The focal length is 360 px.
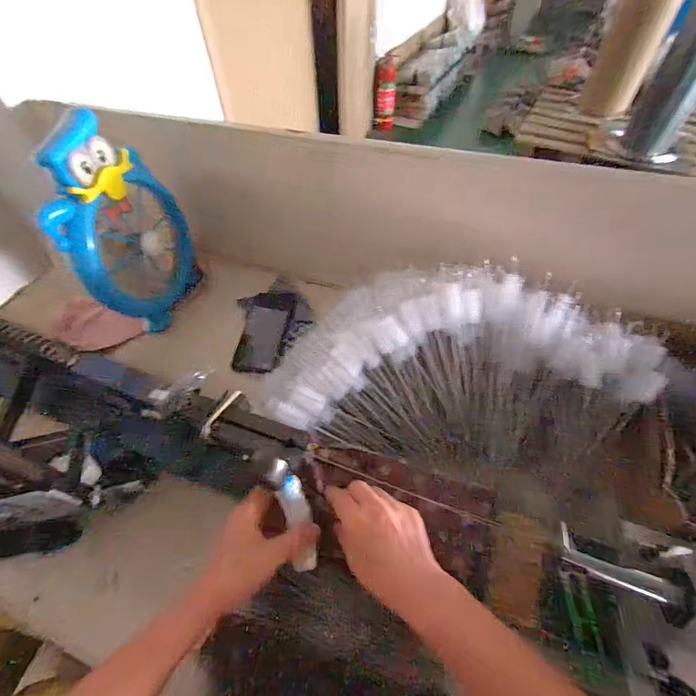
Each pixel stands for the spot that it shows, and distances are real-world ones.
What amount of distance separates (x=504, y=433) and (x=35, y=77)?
43.60 inches

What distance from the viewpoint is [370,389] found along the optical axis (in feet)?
1.47

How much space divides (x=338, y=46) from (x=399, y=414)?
2186mm

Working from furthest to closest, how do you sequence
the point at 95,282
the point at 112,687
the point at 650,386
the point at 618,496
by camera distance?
1. the point at 95,282
2. the point at 650,386
3. the point at 618,496
4. the point at 112,687

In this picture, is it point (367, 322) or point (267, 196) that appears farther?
point (267, 196)

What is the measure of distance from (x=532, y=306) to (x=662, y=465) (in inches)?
8.76

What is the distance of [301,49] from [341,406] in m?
2.14

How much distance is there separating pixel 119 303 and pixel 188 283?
0.449ft

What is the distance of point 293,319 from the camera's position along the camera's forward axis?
2.082 ft

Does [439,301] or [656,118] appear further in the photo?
[656,118]

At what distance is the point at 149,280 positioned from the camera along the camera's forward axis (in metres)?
0.64

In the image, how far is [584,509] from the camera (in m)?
0.40

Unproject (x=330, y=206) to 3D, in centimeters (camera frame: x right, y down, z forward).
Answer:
(-3.7, -30.5, 77.7)

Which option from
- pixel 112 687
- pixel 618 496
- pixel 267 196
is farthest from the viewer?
pixel 267 196

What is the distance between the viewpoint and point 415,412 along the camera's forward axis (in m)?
0.46

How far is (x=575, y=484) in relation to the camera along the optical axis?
0.42m

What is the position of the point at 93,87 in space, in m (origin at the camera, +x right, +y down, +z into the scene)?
(-0.634, -0.651, 0.902)

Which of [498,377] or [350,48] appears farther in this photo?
[350,48]

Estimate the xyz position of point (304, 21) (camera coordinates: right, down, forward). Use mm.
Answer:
(-215, -1604, 1773)

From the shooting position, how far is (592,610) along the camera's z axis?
1.124 ft

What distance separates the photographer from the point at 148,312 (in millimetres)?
635

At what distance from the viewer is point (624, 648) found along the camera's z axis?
0.32 metres

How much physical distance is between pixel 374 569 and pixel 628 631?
22.9 centimetres
